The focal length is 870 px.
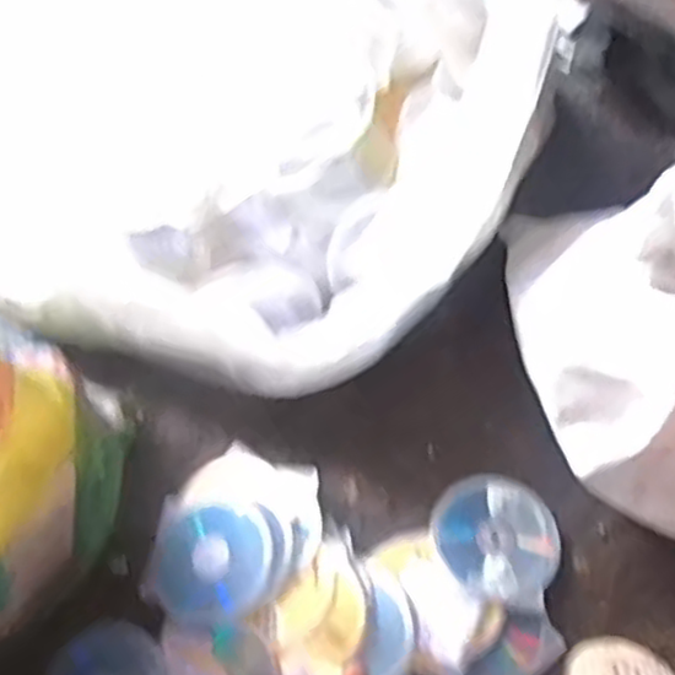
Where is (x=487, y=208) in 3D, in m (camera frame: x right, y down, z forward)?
(0.119, -0.101, 0.687)

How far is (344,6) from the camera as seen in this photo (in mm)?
856

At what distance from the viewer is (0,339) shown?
0.72 metres

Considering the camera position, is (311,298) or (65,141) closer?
(311,298)

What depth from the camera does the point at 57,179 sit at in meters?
0.87

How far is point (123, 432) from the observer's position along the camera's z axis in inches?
33.97

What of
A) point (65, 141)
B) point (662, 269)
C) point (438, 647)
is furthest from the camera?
point (65, 141)

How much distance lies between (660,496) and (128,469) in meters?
0.50

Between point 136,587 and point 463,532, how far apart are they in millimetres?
312

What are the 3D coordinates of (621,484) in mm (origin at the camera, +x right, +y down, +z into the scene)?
(252, 130, 753)

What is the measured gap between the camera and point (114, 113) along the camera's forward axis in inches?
34.61

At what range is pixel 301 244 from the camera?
79.7 centimetres

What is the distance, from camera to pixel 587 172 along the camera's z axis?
1.05m

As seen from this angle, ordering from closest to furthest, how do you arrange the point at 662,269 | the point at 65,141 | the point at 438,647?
the point at 662,269, the point at 438,647, the point at 65,141

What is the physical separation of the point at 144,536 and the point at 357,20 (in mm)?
540

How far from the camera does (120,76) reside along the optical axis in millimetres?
875

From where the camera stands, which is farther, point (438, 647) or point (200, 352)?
point (438, 647)

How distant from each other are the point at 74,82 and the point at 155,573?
47.5 cm

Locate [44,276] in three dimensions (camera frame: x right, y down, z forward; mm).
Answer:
(-287, -58, 877)

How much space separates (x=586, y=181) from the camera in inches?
41.59

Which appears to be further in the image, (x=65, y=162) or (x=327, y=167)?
(x=65, y=162)

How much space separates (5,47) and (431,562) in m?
0.62

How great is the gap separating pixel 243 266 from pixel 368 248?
0.11 m
